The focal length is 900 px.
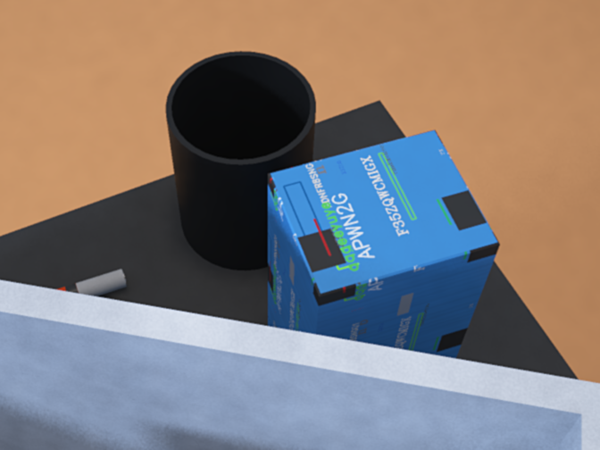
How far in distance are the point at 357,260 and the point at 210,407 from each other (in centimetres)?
8.0

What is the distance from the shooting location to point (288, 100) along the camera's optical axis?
1.614 feet

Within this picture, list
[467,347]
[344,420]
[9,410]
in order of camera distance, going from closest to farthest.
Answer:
1. [344,420]
2. [9,410]
3. [467,347]

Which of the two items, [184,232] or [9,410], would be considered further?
[184,232]

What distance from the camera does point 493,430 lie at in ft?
1.03

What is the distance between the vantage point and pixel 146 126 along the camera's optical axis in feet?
4.80

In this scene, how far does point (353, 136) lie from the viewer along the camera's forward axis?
576 millimetres

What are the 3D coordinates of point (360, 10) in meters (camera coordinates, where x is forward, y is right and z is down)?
(1.628, 0.108, -0.385)

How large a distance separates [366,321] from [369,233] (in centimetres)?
4.0

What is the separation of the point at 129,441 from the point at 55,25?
4.351ft

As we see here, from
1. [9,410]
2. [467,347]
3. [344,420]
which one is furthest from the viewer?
[467,347]

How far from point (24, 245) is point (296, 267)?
22.2 cm

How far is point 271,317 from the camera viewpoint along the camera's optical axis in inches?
18.30

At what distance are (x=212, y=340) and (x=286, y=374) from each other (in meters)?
0.03

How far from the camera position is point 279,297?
0.43m

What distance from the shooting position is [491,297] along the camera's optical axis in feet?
1.68

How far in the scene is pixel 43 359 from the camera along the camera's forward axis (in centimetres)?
33.4

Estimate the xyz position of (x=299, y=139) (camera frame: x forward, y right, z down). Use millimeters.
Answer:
(446, 0, -42)

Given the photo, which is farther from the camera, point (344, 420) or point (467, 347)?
point (467, 347)

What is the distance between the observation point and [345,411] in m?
0.32

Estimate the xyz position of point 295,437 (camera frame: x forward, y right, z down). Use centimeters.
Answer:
(35.3, -0.2, 8.3)

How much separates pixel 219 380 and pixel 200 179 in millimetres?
156
